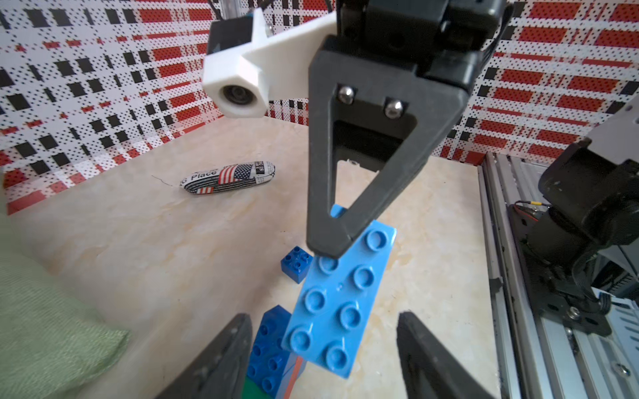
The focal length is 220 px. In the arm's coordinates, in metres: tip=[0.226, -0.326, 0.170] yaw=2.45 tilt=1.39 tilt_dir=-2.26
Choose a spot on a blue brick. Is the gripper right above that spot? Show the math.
Blue brick: at (333, 306)
Spot straight below the gripper: (323, 324)
Error right in the image ≈ 0.004 m
Error up in the image ≈ 0.003 m
Image right, in the arm's axes = (cos(yaw), sin(yaw)) = (cos(2.45), sin(2.45)) = (-0.770, 0.638)
Image up, in the arm's axes = (-sin(yaw), cos(yaw)) = (-0.638, -0.770)
Move = error right * image right + error up * image up = 0.004 * (-0.770, 0.638) + 0.003 * (-0.638, -0.770) = (-0.005, 0.000) m
Target = tip + move = (0.226, -0.326) + (-0.005, 0.000) = (0.221, -0.326) m
Distance to move = sqrt((-0.005)^2 + 0.000^2) = 0.005 m
Lined up (within 0.02 m)? 0.005 < 0.02, so yes
